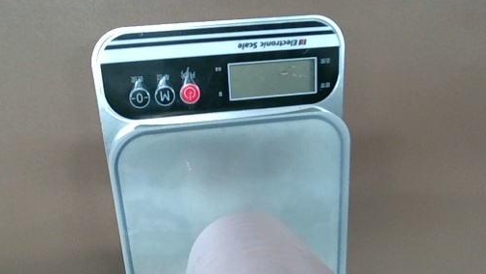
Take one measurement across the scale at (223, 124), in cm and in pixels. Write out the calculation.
Real span ≈ 14.3 cm
Edges: (111, 179), (348, 141)
Span in the image = √((348 - 111)² + (179 - 141)²) = 240 px
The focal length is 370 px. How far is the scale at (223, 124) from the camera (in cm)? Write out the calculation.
Depth = focal length · real span / span in the image = 370 · 14.3 / 240 = 22.0 cm
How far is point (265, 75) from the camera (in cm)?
22.3
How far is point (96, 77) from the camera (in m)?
0.211
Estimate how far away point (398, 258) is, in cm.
30.0
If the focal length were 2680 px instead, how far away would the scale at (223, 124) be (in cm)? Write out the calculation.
Depth = focal length · real span / span in the image = 2680 · 14.3 / 240 = 159.7 cm
